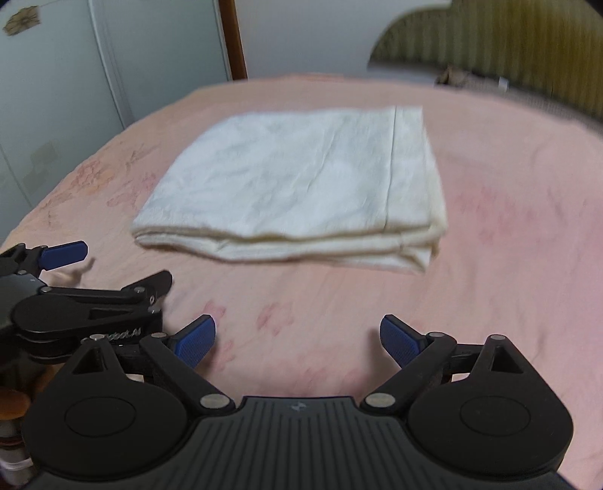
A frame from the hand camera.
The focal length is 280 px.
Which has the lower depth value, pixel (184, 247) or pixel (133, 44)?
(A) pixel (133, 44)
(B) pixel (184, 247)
(B) pixel (184, 247)
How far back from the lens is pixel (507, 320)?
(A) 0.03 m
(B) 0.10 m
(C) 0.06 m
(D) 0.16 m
(D) 0.16 m
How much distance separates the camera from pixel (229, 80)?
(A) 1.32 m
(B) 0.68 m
(A) 1.32 m
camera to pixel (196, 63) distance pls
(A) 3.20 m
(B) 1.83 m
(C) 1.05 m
(C) 1.05 m
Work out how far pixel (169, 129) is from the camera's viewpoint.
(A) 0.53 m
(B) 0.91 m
(A) 0.53 m
